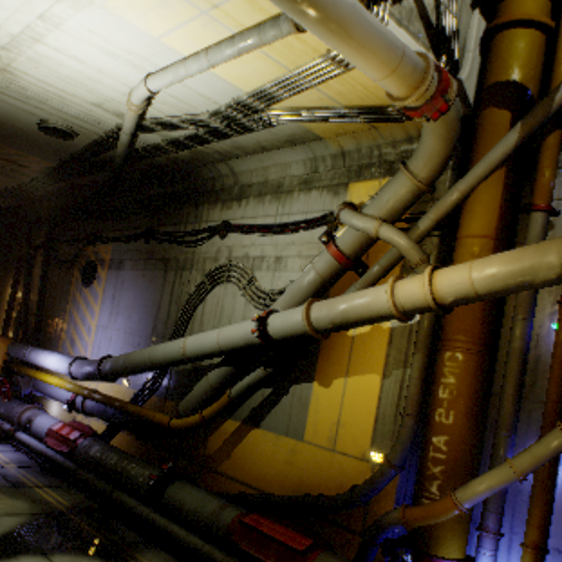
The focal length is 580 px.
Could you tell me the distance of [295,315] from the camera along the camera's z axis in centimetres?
875

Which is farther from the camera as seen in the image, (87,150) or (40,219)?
(40,219)

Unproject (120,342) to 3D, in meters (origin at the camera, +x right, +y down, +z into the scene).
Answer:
(-4.17, 1.61, 14.41)

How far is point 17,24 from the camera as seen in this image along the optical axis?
8.08 metres

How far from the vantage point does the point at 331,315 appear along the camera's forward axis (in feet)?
27.1

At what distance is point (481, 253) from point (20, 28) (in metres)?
7.12

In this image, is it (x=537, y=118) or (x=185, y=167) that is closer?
(x=537, y=118)

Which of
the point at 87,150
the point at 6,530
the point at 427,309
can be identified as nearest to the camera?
the point at 427,309

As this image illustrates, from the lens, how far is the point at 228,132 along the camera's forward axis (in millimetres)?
10501

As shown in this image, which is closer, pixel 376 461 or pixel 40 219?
pixel 376 461

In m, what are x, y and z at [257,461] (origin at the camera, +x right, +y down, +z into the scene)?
(-0.46, 3.29, 10.22)

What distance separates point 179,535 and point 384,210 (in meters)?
5.87

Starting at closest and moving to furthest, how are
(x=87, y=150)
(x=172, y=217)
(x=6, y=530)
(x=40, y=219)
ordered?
(x=6, y=530)
(x=87, y=150)
(x=172, y=217)
(x=40, y=219)

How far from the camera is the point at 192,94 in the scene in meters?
9.44

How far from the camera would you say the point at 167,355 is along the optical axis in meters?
10.8

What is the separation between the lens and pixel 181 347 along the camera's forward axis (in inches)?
414

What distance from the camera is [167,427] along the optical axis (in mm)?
10467

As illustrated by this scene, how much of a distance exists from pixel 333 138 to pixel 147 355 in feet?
17.6

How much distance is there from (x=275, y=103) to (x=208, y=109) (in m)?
1.28

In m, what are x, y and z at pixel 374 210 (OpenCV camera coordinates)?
(1.34, -1.00, 8.82)

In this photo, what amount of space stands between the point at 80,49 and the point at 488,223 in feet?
20.7

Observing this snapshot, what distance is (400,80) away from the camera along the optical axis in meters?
7.03

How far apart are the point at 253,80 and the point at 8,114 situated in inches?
235
